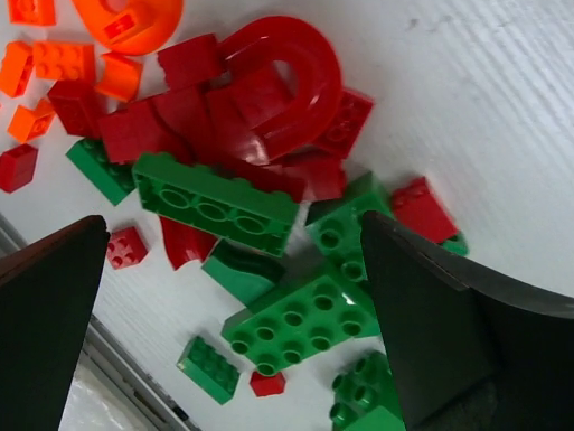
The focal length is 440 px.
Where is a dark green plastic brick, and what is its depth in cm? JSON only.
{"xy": [113, 179], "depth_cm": 19.2}
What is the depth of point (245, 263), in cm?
19.6
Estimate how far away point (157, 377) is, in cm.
25.0
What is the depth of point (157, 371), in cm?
24.8
